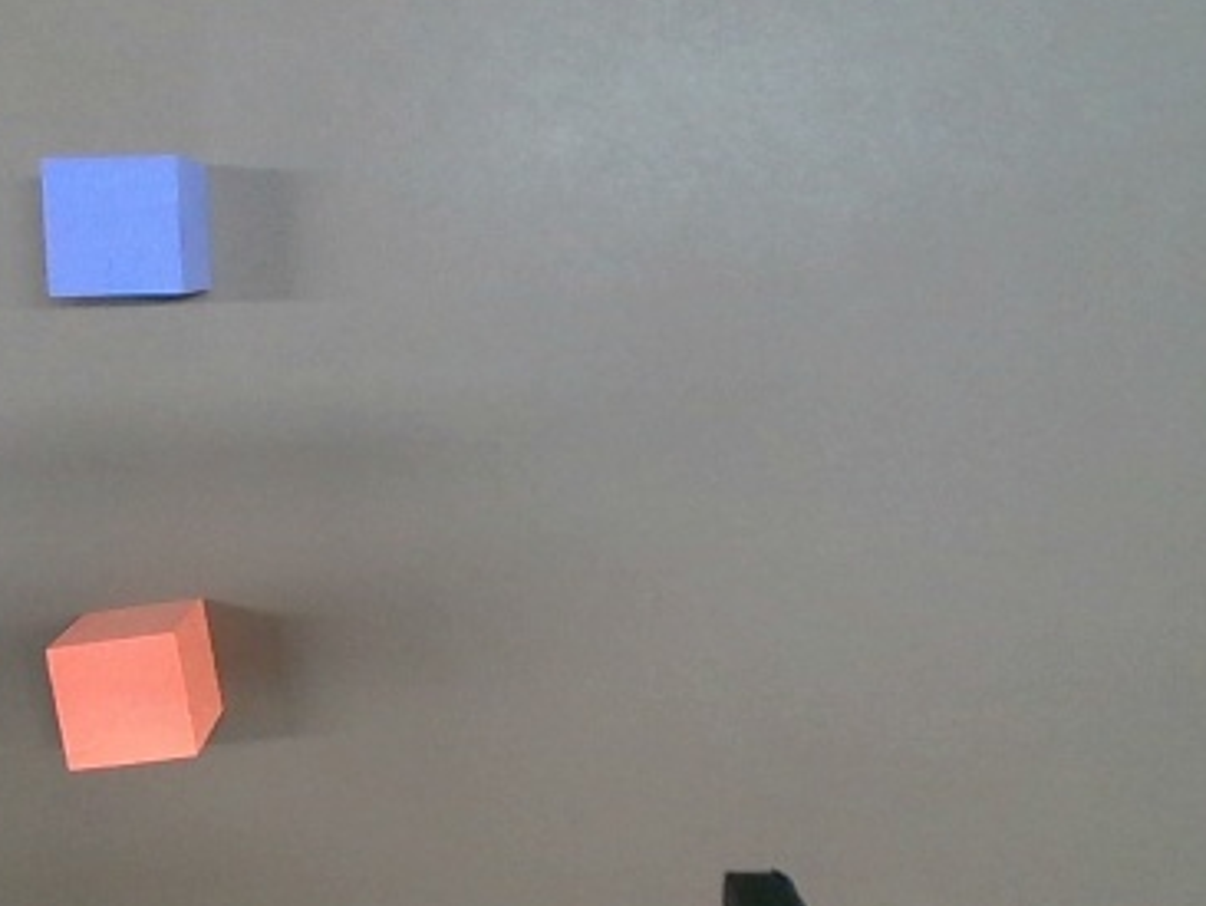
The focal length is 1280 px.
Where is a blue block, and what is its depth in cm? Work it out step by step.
Position in the image: (130, 232)
Edges: (123, 159), (129, 298)
Size in the image = sqrt((129 - 123)^2 + (298 - 159)^2) = 139 px
Real size ≈ 5.9 cm
Depth = focal length * real size / size in the image = 1280 * 5.9 / 139 = 54.3 cm
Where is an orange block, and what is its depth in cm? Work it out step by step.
Position in the image: (136, 677)
Edges: (56, 699), (215, 672)
Size in the image = sqrt((215 - 56)^2 + (699 - 672)^2) = 161 px
Real size ≈ 7.4 cm
Depth = focal length * real size / size in the image = 1280 * 7.4 / 161 = 58.8 cm
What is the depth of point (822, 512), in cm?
62.0
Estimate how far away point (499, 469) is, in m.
0.623
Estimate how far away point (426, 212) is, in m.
0.605
